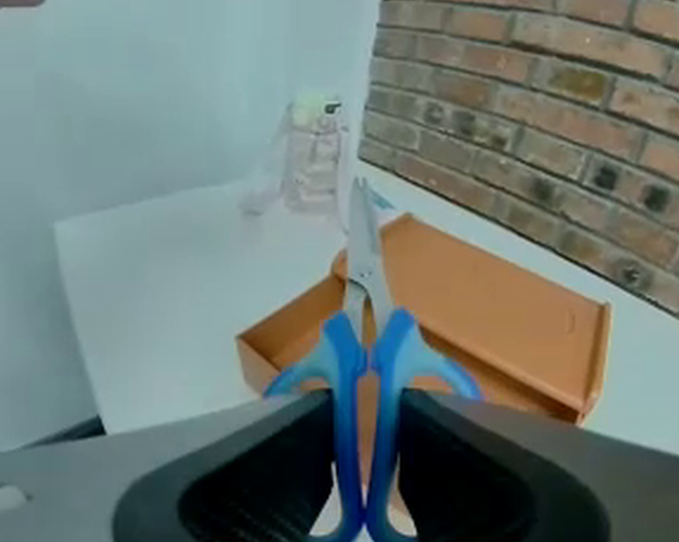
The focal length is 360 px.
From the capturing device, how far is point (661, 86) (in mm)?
319

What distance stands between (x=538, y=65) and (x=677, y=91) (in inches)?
8.23

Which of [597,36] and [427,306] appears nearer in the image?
[427,306]

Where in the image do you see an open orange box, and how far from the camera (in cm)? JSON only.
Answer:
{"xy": [507, 308], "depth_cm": 30.2}

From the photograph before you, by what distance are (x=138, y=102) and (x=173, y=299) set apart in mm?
318

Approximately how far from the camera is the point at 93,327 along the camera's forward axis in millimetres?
316

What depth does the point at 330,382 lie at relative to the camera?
0.400 feet

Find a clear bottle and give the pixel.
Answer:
(311,152)

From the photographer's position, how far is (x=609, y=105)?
0.382 meters

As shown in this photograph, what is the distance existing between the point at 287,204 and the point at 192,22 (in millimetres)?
322

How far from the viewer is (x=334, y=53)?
2.013ft

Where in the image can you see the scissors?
(370, 332)

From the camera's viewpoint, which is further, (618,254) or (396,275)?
(618,254)

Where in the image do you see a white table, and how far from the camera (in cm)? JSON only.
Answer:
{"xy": [166, 285], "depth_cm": 38.0}

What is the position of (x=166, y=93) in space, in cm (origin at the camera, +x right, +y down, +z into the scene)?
(-27.1, -26.3, 47.8)

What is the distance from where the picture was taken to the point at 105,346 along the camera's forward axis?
301 millimetres

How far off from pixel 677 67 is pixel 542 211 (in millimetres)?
297

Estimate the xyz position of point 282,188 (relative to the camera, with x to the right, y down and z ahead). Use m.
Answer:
(-0.095, -0.135, 0.570)

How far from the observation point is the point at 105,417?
249mm

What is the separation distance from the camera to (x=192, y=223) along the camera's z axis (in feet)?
1.598

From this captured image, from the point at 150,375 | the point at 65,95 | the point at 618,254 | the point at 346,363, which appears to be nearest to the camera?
the point at 346,363
